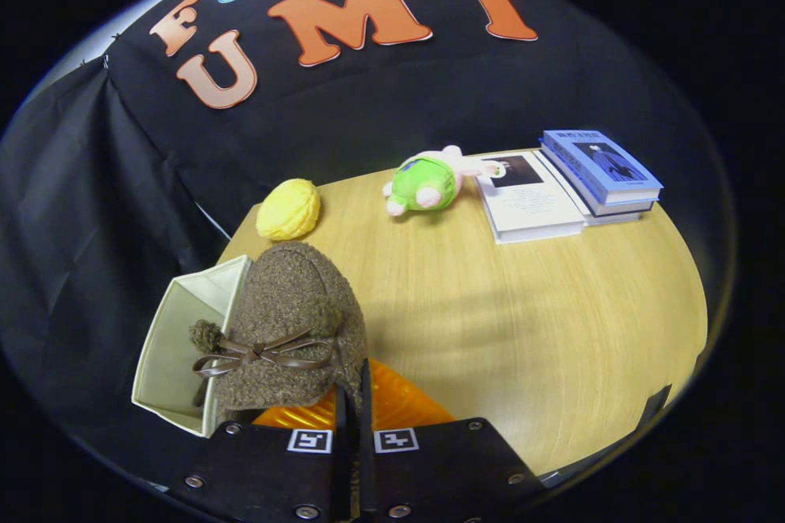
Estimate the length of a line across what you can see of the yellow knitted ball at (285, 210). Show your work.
True size ≈ 14.1 cm
Endpoints: (259, 210), (320, 210)
Apparent size = 320 − 259 = 61 px
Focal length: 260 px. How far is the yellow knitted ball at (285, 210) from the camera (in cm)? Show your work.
Distance = focal length × true size / apparent size = 260 × 14.1 / 61 = 60.1 cm
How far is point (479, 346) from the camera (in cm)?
28.2
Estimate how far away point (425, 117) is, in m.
0.595
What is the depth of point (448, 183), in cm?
40.5
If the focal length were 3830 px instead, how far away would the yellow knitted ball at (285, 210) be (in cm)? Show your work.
Distance = focal length × true size / apparent size = 3830 × 14.1 / 61 = 885.3 cm
